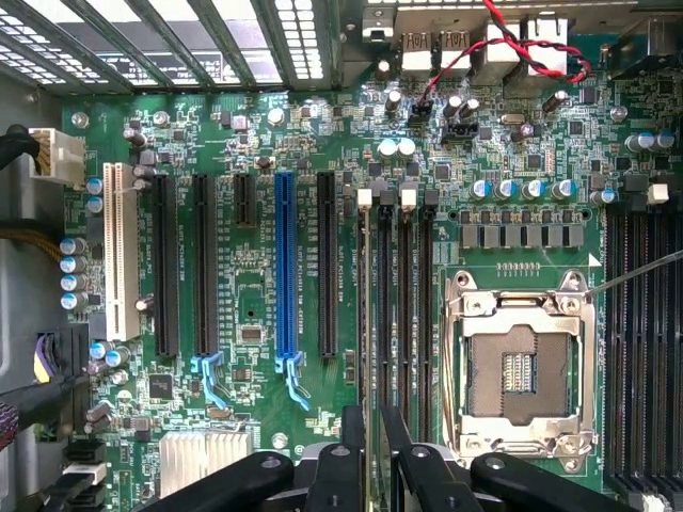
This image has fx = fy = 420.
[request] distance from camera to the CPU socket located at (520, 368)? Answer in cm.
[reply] 21.1 cm.
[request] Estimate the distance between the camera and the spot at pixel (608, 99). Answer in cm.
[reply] 20.9 cm.
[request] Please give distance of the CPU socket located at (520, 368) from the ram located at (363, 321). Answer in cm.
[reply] 8.3 cm.
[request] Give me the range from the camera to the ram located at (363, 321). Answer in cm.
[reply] 21.2 cm.
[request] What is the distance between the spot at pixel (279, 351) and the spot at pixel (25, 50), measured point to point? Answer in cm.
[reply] 16.6 cm.
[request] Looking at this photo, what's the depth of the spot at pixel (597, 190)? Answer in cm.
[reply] 21.0 cm.
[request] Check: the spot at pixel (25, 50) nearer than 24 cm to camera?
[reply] Yes.
